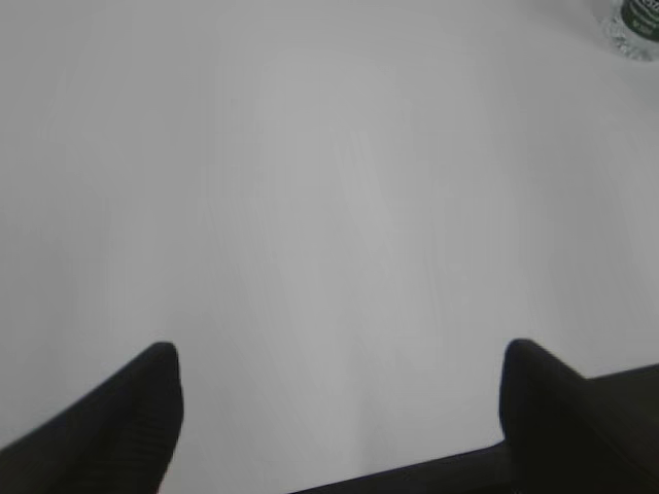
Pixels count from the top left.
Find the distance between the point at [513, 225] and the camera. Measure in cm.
It's 36.1 cm away.
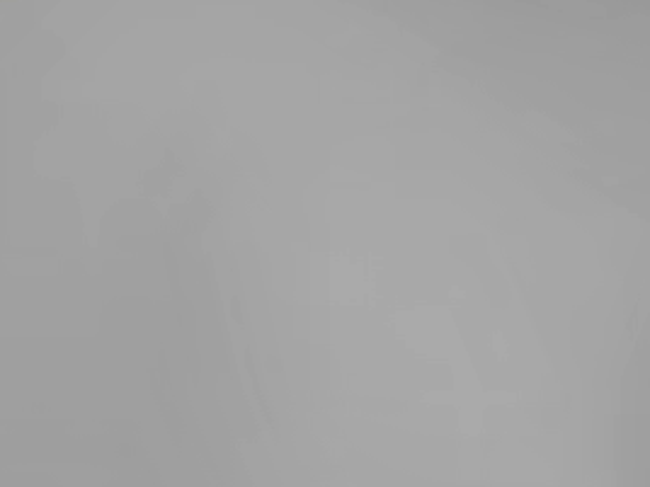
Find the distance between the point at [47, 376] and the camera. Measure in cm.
It's 44.7 cm away.
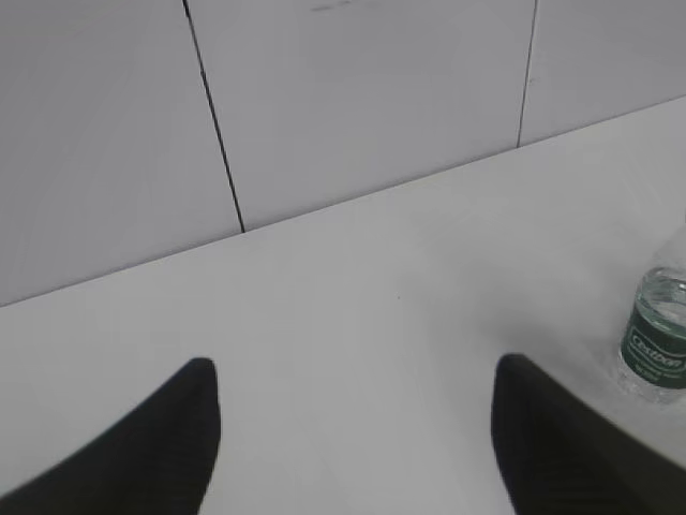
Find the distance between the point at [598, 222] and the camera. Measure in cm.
It's 59.5 cm away.
